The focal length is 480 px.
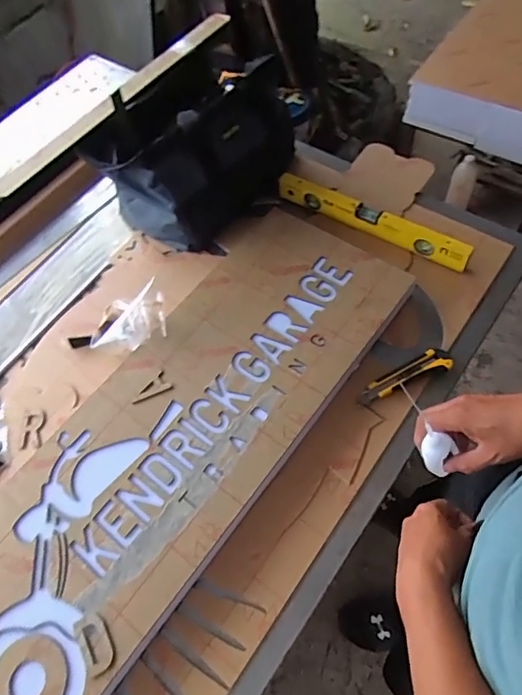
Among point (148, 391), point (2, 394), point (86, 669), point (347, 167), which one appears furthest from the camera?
point (347, 167)

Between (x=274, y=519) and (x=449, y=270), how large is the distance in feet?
1.732

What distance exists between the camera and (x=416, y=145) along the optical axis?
201.8 cm

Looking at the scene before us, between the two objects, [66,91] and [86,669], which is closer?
[86,669]

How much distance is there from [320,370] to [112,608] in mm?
431

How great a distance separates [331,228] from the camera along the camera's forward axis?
0.952 meters

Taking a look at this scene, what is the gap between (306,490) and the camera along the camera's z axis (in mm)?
702

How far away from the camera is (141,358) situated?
78.1 centimetres

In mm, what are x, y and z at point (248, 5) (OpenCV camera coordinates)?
(-42, -1145, 1613)

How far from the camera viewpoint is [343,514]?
2.262ft

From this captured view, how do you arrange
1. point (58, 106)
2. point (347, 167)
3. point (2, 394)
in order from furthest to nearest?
1. point (58, 106)
2. point (347, 167)
3. point (2, 394)

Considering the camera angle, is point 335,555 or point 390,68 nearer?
point 335,555

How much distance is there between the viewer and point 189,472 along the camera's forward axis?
691mm

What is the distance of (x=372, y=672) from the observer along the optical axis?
47.91 inches

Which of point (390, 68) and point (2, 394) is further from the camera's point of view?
point (390, 68)

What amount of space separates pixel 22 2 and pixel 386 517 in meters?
2.118

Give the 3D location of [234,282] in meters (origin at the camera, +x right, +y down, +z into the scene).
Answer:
(-0.047, -0.113, 0.842)

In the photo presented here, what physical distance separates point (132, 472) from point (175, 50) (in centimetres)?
104.1

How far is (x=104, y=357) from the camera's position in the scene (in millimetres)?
840

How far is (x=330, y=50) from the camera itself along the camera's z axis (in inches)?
89.14

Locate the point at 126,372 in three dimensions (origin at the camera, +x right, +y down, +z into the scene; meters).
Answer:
(-0.215, 0.041, 0.768)

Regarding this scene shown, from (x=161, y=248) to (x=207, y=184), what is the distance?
0.165 m

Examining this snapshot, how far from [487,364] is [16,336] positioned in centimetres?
141.3
